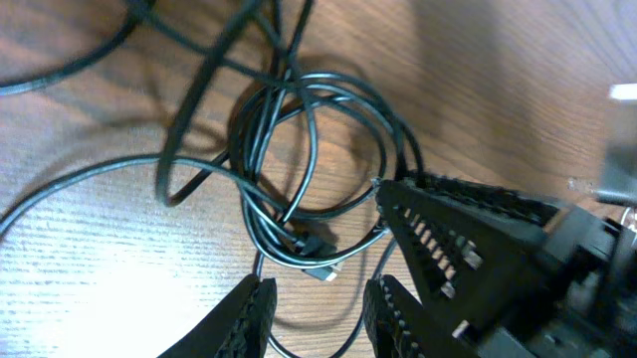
How much further along its pointing direction must the tool tip go to reach the level of the small plug at (320, 272)? In inches, please. -> The fingertips would draw even with the small plug at (320, 272) after a forward move of 3.9 inches.
How much further along its pointing direction must the tool tip go to reach the level of the coil at (298, 158)? In inches, please. -> The fingertips would draw even with the coil at (298, 158) after a forward move of 4.6 inches.
Is the coil at (298, 158) left or right of the gripper, and by how much? In inches, please. -> To line the gripper up with the coil at (298, 158), it needs to move 0.5 inches left.
